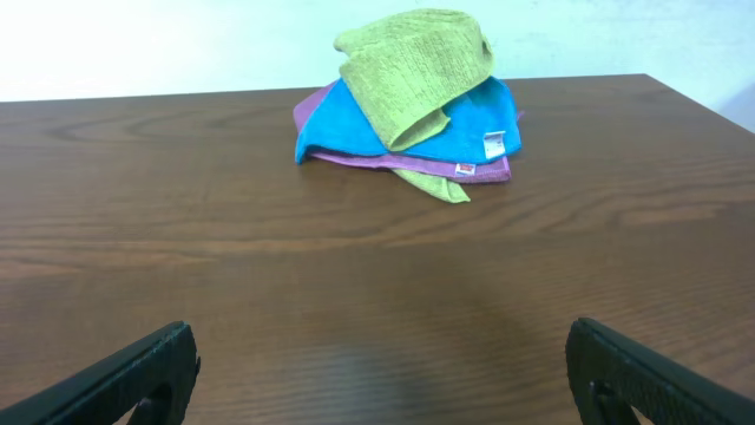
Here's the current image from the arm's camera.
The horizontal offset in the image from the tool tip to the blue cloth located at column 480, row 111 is 4.2 inches to the right.
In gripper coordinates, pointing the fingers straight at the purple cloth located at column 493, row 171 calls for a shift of 4.7 inches to the right and 2.1 inches down.
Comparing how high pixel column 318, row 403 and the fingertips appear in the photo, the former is lower.
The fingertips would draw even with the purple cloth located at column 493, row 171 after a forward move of 11.6 inches.
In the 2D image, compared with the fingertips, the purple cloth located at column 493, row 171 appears higher.
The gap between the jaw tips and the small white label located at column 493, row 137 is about 13.4 inches.
